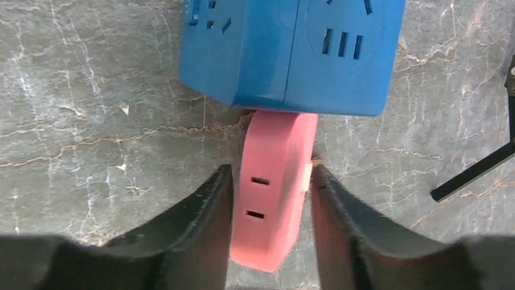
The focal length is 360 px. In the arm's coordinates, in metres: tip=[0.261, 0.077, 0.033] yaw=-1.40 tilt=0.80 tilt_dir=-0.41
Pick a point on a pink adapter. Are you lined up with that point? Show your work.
Pink adapter: pixel (276, 163)
Where the gripper would land if it went straight down: (272, 171)
Gap right in the picture ~ -0.008 m
Gap up in the picture ~ 0.011 m
Picture right, in the arm's axes = (cos(yaw), sin(yaw)) = (cos(-1.40), sin(-1.40)) = (0.170, -0.985)
Picture up, in the arm's axes = (-sin(yaw), cos(yaw)) = (0.985, 0.170)
Move = gap right * picture right + gap up * picture up = -0.008 * (0.170, -0.985) + 0.011 * (0.985, 0.170) = (0.009, 0.010) m
Target = tip + move = (0.261, 0.077) + (0.009, 0.010) = (0.270, 0.087) m
Length of the move = sqrt(0.009**2 + 0.010**2) = 0.013 m
Lined up (within 0.02 m)? 0.013 < 0.02, so yes
